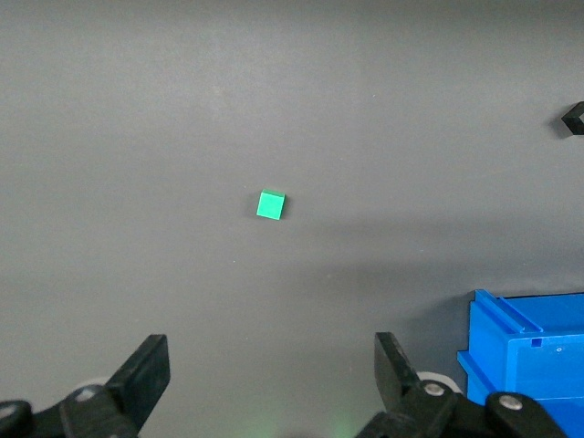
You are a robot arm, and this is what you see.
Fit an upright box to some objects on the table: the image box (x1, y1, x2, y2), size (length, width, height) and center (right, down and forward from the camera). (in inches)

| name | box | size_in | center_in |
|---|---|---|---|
| green cube | [256, 190, 286, 220] | [1.5, 1.5, 1.2] | [-1.3, -0.9, 21.7] |

